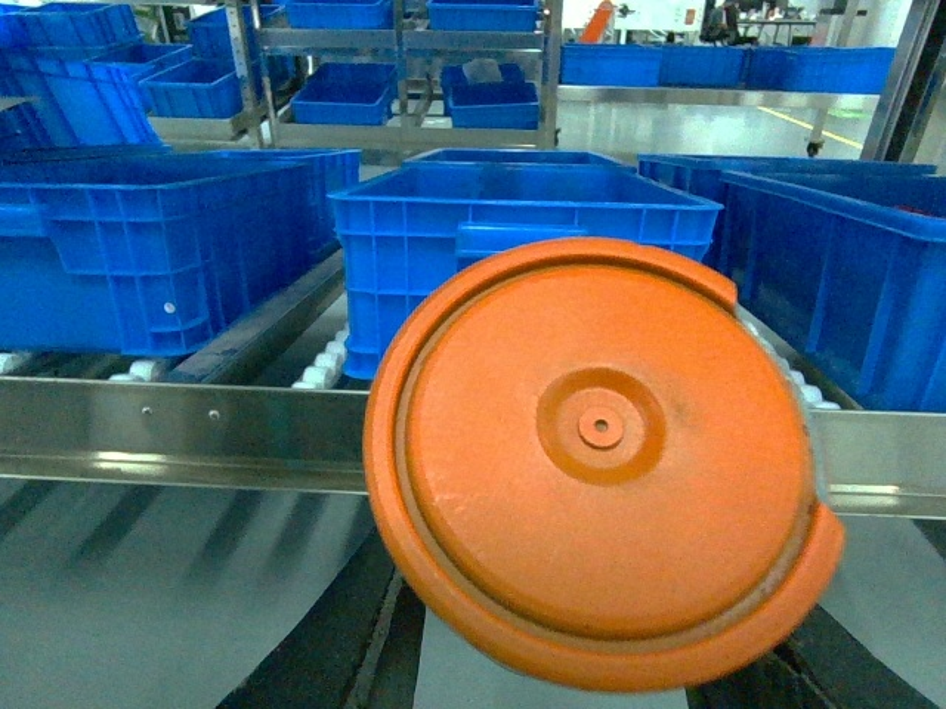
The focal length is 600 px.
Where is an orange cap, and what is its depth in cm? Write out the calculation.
Position in the image: (589, 466)
Endpoints: (386, 543), (795, 401)
Apparent size = sqrt((795 - 386)^2 + (543 - 401)^2) = 433 px
Actual size ≈ 4.8 cm
Distance = focal length * actual size / apparent size = 600 * 4.8 / 433 = 6.7 cm
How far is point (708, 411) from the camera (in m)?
0.066
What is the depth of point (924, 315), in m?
0.487
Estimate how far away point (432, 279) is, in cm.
50.5
